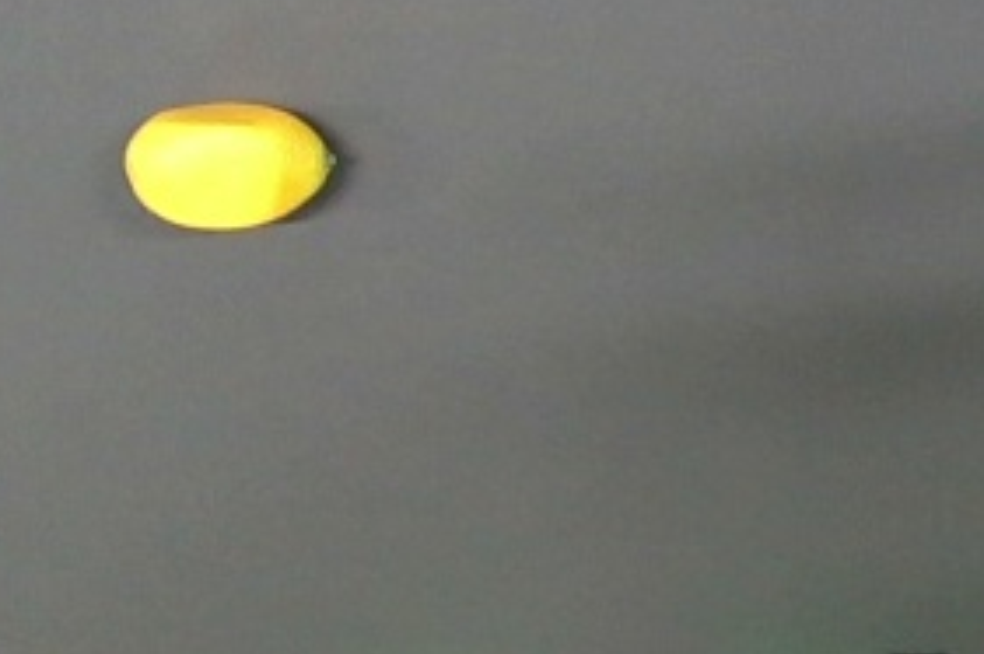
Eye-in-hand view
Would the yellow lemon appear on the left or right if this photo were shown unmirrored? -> left
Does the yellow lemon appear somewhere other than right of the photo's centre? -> yes
